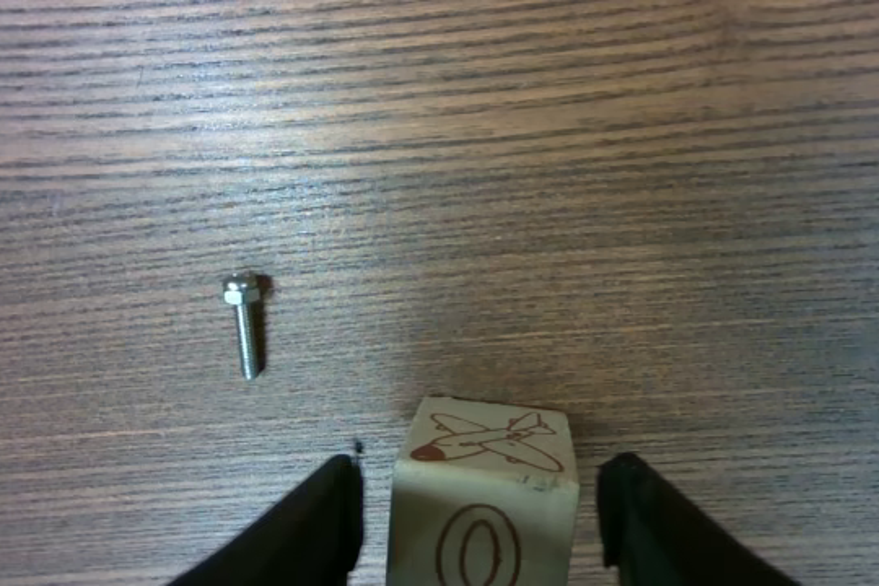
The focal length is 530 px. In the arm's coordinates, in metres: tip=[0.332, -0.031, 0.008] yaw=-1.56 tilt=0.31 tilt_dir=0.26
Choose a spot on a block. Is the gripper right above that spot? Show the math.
Block: at (484, 477)
Going straight down, the gripper lands at: (485, 481)
Error right in the image: about 0.000 m
Error up in the image: about 0.007 m
Image right, in the arm's axes = (cos(yaw), sin(yaw)) = (cos(-1.56), sin(-1.56)) = (0.011, -1.000)
Image up, in the arm's axes = (-sin(yaw), cos(yaw)) = (1.000, 0.011)
Move = error right * image right + error up * image up = 0.000 * (0.011, -1.000) + 0.007 * (1.000, 0.011) = (0.007, 0.000) m
New position = tip + move = (0.332, -0.031) + (0.007, 0.000) = (0.339, -0.031) m
Length of the move = sqrt(0.007^2 + 0.000^2) = 0.007 m
Lined up (within 0.02 m)? 0.007 < 0.02, so yes
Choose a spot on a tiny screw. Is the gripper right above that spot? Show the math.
Tiny screw: at (241, 293)
Going straight down, the gripper lands at: (485, 481)
Error right in the image: about -0.052 m
Error up in the image: about 0.032 m
Image right, in the arm's axes = (cos(yaw), sin(yaw)) = (cos(-1.56), sin(-1.56)) = (0.011, -1.000)
Image up, in the arm's axes = (-sin(yaw), cos(yaw)) = (1.000, 0.011)
Move = error right * image right + error up * image up = -0.052 * (0.011, -1.000) + 0.032 * (1.000, 0.011) = (0.031, 0.052) m
New position = tip + move = (0.332, -0.031) + (0.031, 0.052) = (0.363, 0.021) m
Length of the move = sqrt(0.031^2 + 0.052^2) = 0.061 m
Lined up (within 0.02 m)? 0.061 >= 0.02, so no
